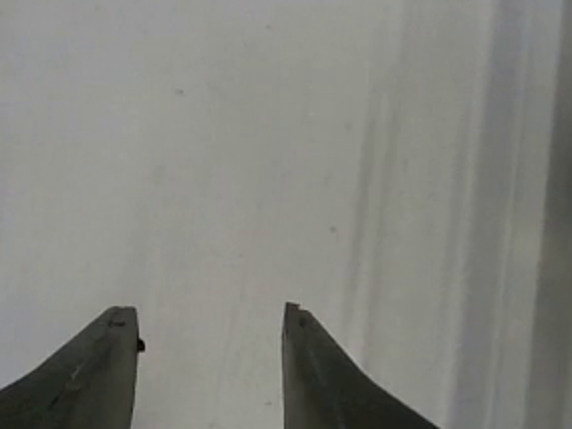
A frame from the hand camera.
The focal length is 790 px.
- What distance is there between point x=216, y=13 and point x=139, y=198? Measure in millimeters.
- It comes to 72 mm.
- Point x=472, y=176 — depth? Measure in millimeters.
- Maybe 302 mm.
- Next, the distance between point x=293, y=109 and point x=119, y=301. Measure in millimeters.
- Around 91 mm.
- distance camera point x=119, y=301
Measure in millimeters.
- I'd estimate 257 mm.
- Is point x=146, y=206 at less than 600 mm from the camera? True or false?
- true
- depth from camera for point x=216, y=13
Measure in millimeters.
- Depth: 279 mm.
